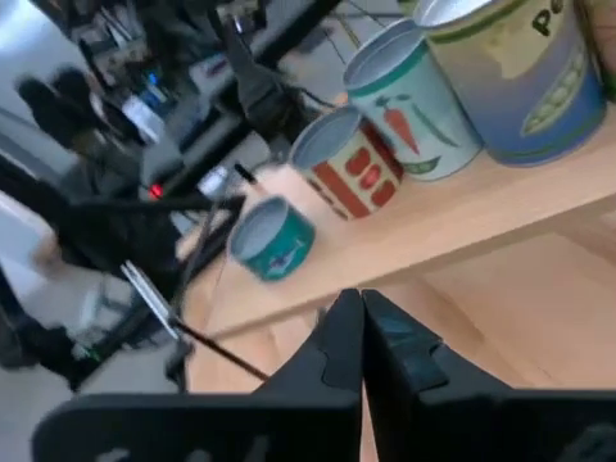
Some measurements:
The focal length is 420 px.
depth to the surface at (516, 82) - 20 centimetres
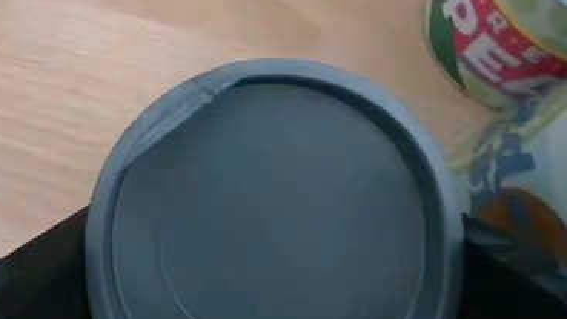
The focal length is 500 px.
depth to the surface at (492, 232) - 9 centimetres
